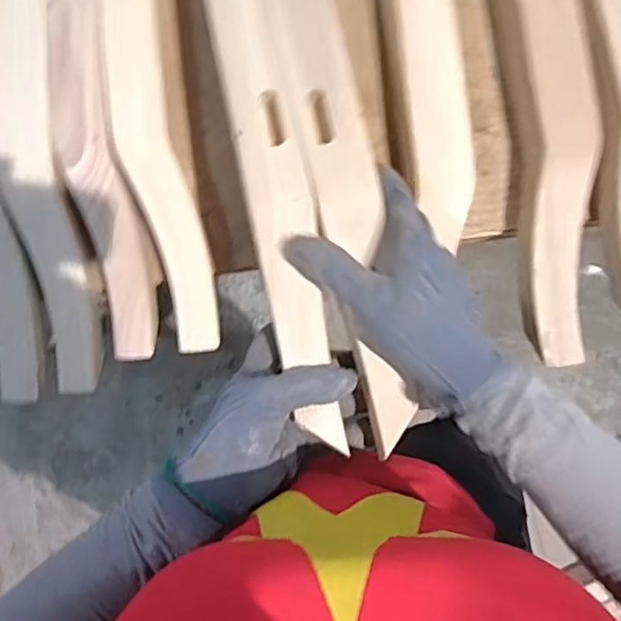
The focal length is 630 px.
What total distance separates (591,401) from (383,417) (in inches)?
44.95

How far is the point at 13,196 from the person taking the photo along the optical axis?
49.1cm

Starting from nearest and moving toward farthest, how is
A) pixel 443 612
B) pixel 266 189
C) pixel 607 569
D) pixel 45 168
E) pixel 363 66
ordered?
pixel 443 612
pixel 607 569
pixel 266 189
pixel 45 168
pixel 363 66

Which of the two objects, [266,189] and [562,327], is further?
[562,327]

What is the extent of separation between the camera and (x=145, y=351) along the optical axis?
49.5 cm

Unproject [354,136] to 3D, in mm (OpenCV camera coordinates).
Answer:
(26, -110, 428)

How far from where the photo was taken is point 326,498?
39.8 centimetres

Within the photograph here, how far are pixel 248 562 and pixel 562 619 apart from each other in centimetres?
12.8

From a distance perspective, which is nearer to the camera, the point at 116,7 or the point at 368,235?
the point at 368,235

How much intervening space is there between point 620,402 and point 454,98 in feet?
3.59

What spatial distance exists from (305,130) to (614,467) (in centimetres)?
27.2

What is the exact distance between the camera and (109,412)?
1.31 meters

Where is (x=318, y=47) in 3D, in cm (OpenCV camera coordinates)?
(0.3, -17.2, 44.5)

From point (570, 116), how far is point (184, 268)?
31.7 cm

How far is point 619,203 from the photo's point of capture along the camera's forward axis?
1.743 ft

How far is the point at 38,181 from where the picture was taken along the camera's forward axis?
1.618ft

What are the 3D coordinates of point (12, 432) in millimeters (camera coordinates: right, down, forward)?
(-641, 263, 1286)

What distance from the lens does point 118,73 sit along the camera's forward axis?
50.3cm

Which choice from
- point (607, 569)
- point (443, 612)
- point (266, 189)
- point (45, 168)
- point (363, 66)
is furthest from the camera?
point (363, 66)

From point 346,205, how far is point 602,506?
0.23 metres

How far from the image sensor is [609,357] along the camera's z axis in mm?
1395

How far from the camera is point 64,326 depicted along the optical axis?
49.4cm

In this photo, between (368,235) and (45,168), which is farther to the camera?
(45,168)
